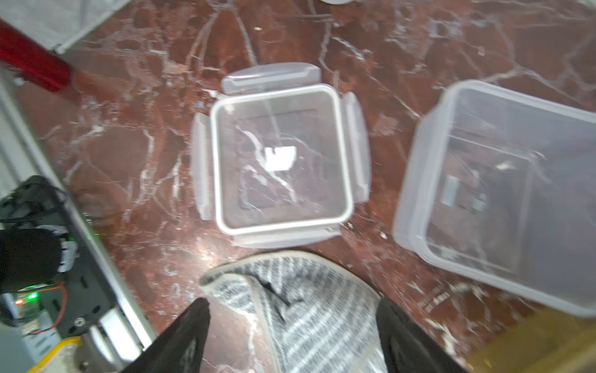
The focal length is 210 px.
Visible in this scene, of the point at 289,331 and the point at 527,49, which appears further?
the point at 527,49

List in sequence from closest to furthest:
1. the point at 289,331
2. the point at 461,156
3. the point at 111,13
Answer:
the point at 289,331
the point at 461,156
the point at 111,13

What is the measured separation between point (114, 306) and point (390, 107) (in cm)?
42.6

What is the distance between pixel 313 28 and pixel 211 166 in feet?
0.765

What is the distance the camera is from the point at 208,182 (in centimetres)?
27.6

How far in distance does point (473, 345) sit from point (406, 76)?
0.318 m

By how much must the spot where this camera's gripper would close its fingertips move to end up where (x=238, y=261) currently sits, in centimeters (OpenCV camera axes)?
(-6.6, 3.5, 16.6)

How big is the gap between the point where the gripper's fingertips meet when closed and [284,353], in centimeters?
17.9

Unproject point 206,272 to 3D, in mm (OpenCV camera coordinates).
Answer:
(-105, 99, 262)

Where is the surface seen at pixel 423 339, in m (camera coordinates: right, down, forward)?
(0.044, 0.047, 0.069)

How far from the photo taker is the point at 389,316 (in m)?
0.084

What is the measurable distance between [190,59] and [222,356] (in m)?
0.369

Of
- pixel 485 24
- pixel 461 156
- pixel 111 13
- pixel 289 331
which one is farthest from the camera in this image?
pixel 111 13

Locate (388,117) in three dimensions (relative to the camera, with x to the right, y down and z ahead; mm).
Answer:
(130, -87, 279)

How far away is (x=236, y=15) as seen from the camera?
30.7 centimetres

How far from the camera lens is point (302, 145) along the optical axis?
0.278 meters

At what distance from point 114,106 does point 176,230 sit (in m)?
0.191

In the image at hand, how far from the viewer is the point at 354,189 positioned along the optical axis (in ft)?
0.858

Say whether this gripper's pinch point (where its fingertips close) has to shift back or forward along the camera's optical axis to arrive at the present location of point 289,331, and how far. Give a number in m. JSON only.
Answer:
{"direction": "forward", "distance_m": 0.136}

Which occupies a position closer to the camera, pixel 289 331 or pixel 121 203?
pixel 289 331

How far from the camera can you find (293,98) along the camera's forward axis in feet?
0.938

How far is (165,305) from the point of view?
0.260 meters

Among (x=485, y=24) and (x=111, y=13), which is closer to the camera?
(x=485, y=24)

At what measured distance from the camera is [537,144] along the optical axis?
0.266 meters

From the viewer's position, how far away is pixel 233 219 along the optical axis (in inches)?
10.56

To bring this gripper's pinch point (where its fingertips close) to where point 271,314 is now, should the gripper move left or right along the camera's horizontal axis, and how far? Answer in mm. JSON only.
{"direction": "left", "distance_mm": 22}

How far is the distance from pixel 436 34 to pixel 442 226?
246mm
